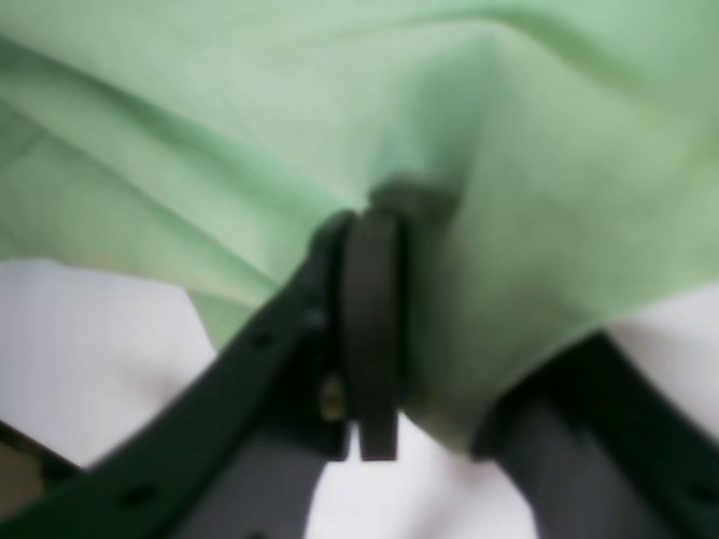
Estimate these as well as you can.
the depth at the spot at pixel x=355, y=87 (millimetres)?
130 millimetres
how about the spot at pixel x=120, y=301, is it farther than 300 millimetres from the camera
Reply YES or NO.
NO
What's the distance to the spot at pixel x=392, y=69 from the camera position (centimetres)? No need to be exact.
12 centimetres
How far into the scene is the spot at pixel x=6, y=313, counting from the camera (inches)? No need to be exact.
11 inches
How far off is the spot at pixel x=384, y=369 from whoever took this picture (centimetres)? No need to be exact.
9 centimetres
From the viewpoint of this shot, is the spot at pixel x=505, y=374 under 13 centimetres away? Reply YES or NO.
YES
